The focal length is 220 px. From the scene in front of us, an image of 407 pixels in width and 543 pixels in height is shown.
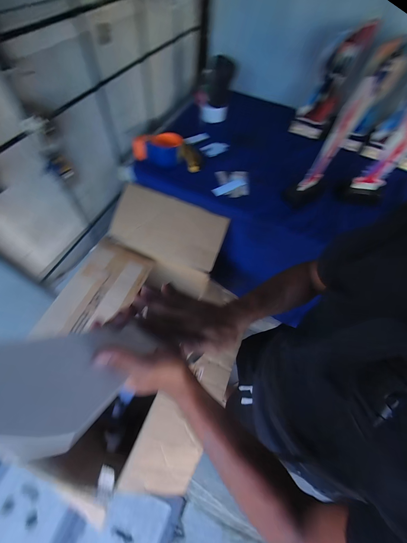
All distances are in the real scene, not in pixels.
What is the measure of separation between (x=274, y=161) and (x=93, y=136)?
0.623 metres

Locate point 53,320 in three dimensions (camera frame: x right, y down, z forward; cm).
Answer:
(-40.9, 13.4, 58.8)

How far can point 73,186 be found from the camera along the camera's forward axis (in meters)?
0.562

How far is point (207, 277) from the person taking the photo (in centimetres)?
65.7

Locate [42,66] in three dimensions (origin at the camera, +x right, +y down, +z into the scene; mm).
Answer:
(-308, -393, 412)

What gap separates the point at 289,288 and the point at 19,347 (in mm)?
391

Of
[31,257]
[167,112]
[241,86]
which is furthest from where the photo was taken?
[241,86]

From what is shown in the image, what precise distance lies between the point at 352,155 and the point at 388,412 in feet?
2.853

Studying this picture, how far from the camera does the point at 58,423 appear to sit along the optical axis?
0.163 metres

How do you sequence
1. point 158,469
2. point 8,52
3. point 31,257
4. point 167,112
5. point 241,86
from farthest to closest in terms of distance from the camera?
point 241,86
point 167,112
point 31,257
point 158,469
point 8,52

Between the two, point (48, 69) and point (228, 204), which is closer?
point (48, 69)

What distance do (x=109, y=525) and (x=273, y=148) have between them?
6.048 ft

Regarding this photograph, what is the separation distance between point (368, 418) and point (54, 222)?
2.352ft

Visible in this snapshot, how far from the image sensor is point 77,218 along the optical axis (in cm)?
63.6

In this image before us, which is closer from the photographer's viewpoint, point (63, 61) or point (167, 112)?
point (63, 61)

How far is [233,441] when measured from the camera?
0.268m

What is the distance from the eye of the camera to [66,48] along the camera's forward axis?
432mm

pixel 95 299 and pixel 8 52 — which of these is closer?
pixel 8 52

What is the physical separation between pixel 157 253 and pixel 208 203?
22.1 cm

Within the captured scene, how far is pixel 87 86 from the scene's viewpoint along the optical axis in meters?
0.507

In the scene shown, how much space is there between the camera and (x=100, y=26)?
0.478 m

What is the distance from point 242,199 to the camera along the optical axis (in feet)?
2.141

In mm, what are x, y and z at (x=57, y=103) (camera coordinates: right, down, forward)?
(-314, -360, 462)
